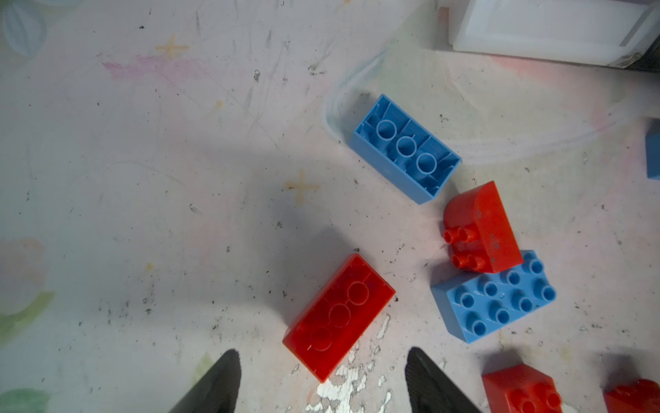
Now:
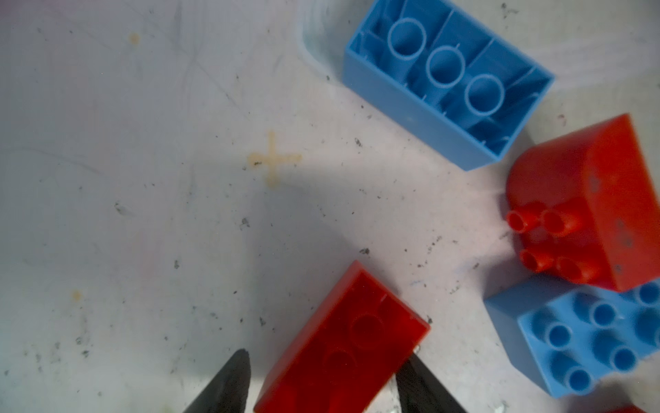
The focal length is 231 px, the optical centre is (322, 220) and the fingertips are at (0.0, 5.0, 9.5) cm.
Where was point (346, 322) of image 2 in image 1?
[345, 286]
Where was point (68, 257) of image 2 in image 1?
[148, 239]
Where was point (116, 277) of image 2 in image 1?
[182, 255]
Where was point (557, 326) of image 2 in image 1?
[466, 294]
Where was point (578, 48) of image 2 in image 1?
[482, 143]
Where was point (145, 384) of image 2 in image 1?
[192, 337]
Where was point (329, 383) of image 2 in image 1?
[332, 325]
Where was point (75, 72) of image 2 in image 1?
[176, 118]
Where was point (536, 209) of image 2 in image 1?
[456, 229]
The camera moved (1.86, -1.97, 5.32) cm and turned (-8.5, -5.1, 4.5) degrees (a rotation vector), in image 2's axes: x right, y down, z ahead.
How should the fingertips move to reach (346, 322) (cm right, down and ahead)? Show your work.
Match in image 1: (345, 286)
Lens distortion: small
With the camera's turn undone = (345, 286) rotated by (8.5, 5.1, -4.5) degrees = (369, 248)
Disparity in y = 248 - 322 = -74 px
Pixels from centre = 248 - 220 = 28 px
Depth = (focal length * move down - pixels from centre * move ahead) / disparity = (231 * (-1.97) - 28 * 5.32) / (-74) = (-455.07 - 148.96) / (-74) = -604.03 / (-74) = 8.2 cm
Right of the camera ~ 0.8 cm
Down from the camera ~ 3.3 cm
Offset = (right, down, depth) - fingertips = (0.8, 3.3, 8.2) - (0.0, 5.0, 9.5) = (0.8, -1.7, -1.3) cm
Between the fingers? no
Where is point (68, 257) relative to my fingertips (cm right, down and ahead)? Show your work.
Match in image 1: (148, 239)
Lens distortion: small
With the camera's turn undone = (148, 239) rotated by (8.5, 5.1, -4.5) degrees = (180, 217)
Disparity in x = 180 - 68 = 112 px
Pixels from centre = 180 - 322 = -142 px
Depth = (focal length * move right - pixels from centre * move ahead) / disparity = (231 * 1.86 - (-142) * 5.32) / 112 = (429.66 - (-755.44)) / 112 = 1185.1 / 112 = 10.6 cm
Right of the camera ~ -11.7 cm
Down from the camera ~ 1.5 cm
Offset = (right, down, depth) - fingertips = (-11.7, 1.5, 10.6) - (0.0, 5.0, 9.5) = (-11.7, -3.5, 1.1) cm
Between the fingers? no
